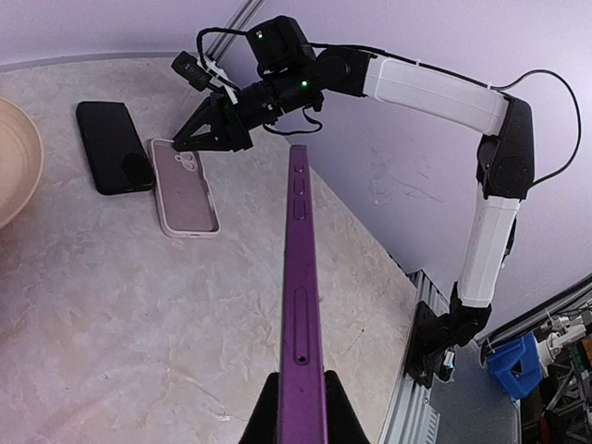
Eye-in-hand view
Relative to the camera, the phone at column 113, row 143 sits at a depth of 0.347 m.
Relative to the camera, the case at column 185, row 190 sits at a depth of 0.404 m.
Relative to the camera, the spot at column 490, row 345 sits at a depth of 0.710 m.
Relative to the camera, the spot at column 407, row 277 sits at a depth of 0.738 m.
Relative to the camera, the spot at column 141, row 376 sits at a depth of 0.240 m.
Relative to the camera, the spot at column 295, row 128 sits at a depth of 0.721 m.
